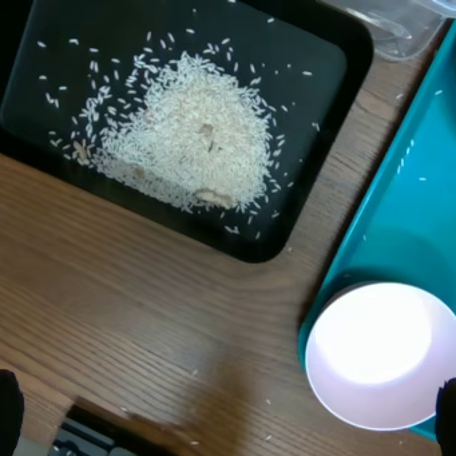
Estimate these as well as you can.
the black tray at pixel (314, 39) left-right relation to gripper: right
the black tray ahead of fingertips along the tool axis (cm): 29.1
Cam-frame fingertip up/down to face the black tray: up
